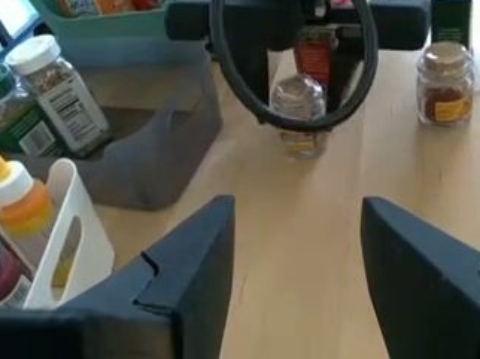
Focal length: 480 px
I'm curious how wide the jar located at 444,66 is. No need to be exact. around 0.04 m
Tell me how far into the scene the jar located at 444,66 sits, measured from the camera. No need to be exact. around 0.35 m
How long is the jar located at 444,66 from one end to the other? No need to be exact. around 0.06 m
